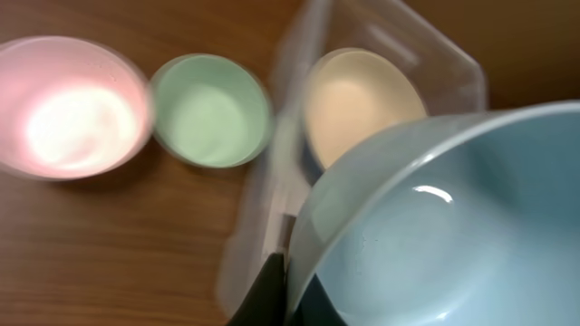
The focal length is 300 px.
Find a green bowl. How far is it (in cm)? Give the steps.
Position in the image: (212, 103)
Endpoints: (157, 114), (269, 107)
Size in the image = sqrt((269 - 157)^2 + (114 - 107)^2) = 112 px
Physical size: about 12.0 cm
Depth = focal length * physical size / size in the image = 300 * 12.0 / 112 = 32.1 cm
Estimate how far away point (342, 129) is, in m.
0.40
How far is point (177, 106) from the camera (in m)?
0.32
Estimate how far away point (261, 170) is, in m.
0.35
